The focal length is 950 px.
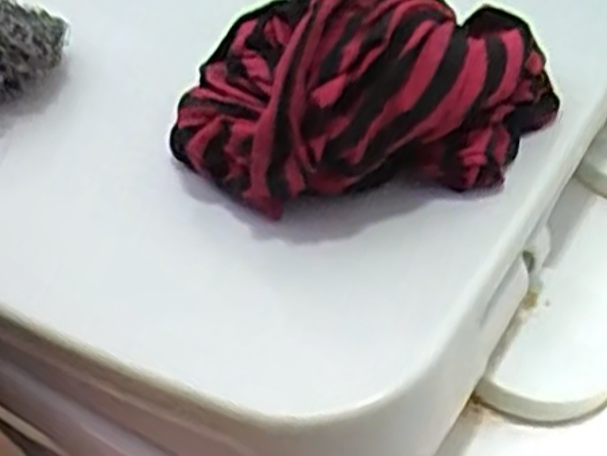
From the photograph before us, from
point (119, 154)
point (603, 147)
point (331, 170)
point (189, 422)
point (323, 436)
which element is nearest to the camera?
point (323, 436)

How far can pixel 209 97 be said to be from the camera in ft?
1.208

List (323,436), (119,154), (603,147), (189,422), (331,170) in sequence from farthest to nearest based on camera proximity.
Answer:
1. (119,154)
2. (603,147)
3. (331,170)
4. (189,422)
5. (323,436)

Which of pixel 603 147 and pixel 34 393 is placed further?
pixel 603 147

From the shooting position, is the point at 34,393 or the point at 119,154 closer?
the point at 34,393

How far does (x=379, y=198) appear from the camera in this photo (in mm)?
356

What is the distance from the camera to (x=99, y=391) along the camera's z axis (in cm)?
32.5

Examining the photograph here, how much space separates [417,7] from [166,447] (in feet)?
0.583

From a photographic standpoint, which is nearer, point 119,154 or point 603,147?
point 603,147

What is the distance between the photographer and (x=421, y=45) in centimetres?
32.4

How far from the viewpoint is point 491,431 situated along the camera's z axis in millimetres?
339

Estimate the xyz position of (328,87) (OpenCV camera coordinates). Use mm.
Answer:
(8, -47, 317)

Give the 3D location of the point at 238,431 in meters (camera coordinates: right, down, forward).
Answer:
(-0.020, 0.062, 0.289)

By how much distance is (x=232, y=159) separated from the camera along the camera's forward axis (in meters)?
0.355

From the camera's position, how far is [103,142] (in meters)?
0.976

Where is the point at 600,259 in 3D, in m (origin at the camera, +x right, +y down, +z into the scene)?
(0.122, 0.013, 0.391)

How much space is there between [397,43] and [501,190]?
0.068 m

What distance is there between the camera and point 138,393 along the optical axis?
1.014 feet

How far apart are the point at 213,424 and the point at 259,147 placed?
0.099 meters

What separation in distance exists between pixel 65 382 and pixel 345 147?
12.8 cm

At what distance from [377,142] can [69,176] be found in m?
0.703

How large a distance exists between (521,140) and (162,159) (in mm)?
601

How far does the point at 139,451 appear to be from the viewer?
1.095ft
